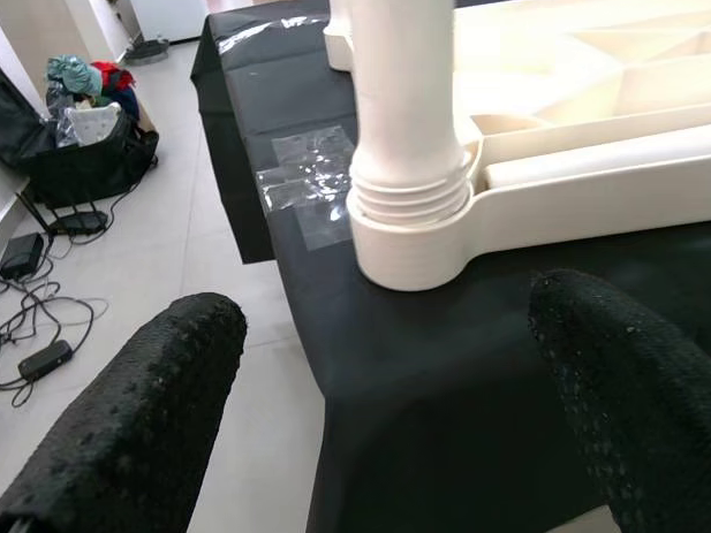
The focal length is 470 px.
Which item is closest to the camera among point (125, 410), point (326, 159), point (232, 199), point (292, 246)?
point (125, 410)

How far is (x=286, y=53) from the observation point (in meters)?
0.510

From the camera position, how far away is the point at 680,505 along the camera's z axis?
6.0 centimetres

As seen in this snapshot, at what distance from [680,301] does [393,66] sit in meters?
0.149

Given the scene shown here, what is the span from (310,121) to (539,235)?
0.218 m

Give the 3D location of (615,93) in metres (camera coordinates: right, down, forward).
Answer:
(0.160, -0.106, 0.286)

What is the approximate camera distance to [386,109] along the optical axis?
0.586 ft

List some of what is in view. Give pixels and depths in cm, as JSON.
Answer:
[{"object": "round collar", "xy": [408, 237], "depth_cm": 19.5}]

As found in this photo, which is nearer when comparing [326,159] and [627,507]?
[627,507]

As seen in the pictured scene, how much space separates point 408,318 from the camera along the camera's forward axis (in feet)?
0.646

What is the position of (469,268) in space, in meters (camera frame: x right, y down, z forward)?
(0.053, 0.001, 0.215)

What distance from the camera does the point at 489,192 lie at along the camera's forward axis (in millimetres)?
202

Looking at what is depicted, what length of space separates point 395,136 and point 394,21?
40 millimetres

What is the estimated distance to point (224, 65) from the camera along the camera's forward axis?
519 millimetres

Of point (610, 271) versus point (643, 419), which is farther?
point (610, 271)

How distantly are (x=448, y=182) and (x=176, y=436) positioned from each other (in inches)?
5.89

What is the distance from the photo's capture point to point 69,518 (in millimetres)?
55

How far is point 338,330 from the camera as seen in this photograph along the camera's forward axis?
19.5 centimetres
